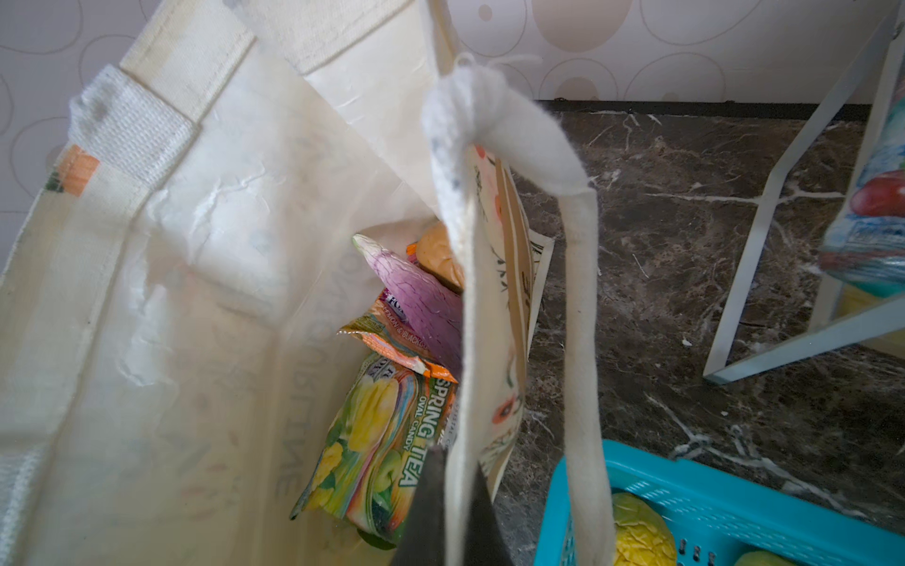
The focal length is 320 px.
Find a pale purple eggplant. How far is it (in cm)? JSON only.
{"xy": [419, 295], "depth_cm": 22.0}
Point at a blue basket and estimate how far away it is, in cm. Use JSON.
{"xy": [806, 529], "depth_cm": 15.3}
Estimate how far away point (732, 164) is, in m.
0.322
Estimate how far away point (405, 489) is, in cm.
20.3
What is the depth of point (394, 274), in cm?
22.9
